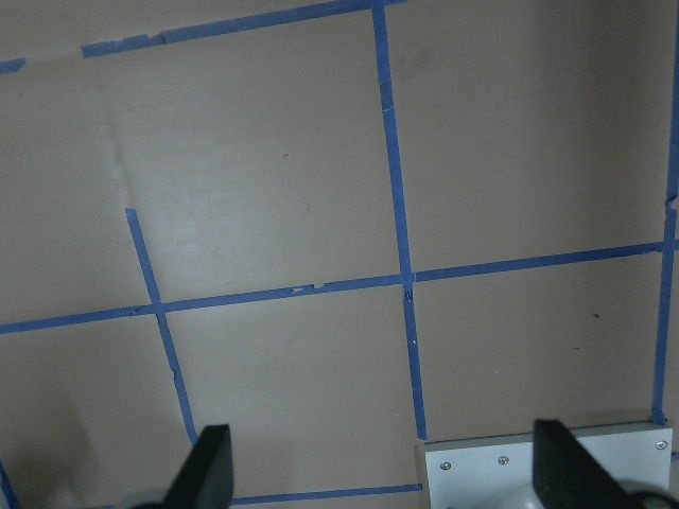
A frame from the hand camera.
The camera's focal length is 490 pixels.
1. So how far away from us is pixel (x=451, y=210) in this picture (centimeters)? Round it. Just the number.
45
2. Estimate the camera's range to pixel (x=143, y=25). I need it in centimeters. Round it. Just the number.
41
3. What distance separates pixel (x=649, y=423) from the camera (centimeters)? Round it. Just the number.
51
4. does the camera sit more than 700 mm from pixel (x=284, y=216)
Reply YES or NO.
NO
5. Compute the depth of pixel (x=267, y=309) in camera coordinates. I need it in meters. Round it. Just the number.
0.49
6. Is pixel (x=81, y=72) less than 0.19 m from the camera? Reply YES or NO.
NO
